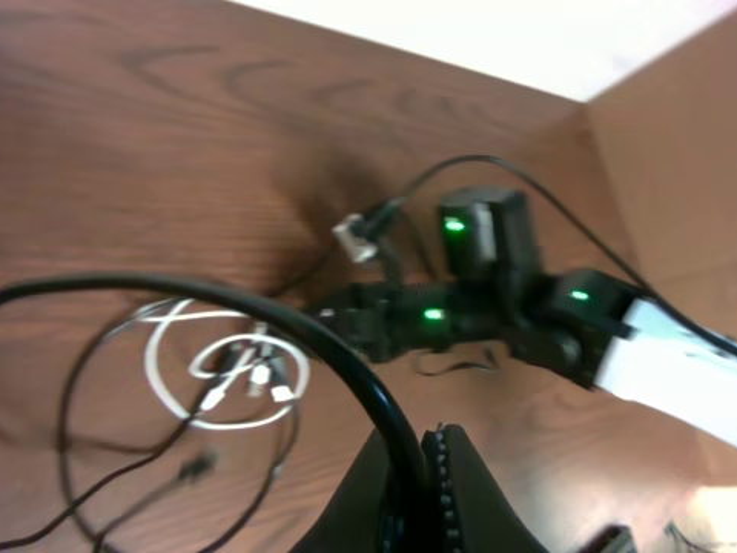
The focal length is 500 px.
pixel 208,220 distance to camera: 479 millimetres
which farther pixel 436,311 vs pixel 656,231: pixel 656,231
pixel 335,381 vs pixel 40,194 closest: pixel 40,194
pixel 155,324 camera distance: 427 millimetres
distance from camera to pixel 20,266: 388 millimetres
